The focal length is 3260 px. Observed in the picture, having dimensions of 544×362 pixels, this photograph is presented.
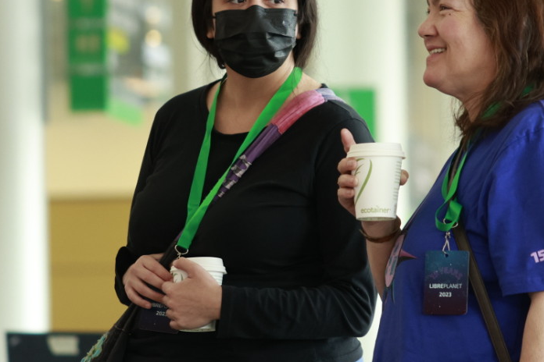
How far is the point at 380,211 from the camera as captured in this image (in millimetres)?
4366

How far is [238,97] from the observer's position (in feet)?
16.4

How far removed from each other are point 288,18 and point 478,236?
2.14ft

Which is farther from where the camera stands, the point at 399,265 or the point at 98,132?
the point at 98,132

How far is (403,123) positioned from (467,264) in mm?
16673

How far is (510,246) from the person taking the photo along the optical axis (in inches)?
167

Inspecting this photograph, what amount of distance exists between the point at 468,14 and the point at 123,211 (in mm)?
26612

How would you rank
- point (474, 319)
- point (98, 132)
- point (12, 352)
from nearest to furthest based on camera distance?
point (474, 319) → point (12, 352) → point (98, 132)

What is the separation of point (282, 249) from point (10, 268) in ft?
32.8

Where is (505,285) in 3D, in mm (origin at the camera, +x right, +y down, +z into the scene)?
(302, 136, 4224)

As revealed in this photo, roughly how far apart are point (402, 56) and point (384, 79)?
0.56 m

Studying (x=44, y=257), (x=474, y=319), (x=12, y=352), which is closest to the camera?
(x=474, y=319)

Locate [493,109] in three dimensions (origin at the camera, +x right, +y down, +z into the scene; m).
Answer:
(0.30, -0.10, 4.47)

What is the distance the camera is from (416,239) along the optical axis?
14.6 ft

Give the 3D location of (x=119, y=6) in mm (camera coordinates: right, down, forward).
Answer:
(-908, -1038, 19401)

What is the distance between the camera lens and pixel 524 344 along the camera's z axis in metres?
4.17

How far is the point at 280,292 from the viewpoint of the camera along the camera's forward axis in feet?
15.0

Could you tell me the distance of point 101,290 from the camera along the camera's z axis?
104 feet

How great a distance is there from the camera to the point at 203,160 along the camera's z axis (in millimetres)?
4822

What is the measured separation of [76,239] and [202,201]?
26.6 meters

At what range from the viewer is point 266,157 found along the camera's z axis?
188 inches

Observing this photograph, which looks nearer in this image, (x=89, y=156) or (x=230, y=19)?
(x=230, y=19)
